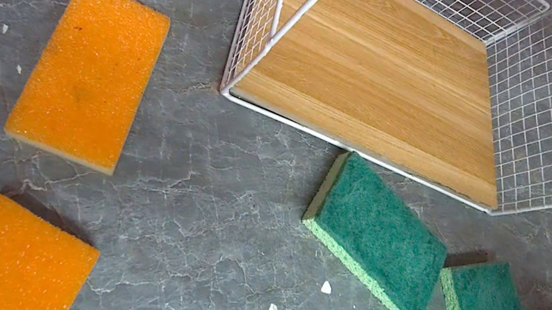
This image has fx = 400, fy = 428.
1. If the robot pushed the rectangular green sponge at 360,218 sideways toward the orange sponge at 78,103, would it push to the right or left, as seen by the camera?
left
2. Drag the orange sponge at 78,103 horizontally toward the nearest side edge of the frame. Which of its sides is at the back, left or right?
right
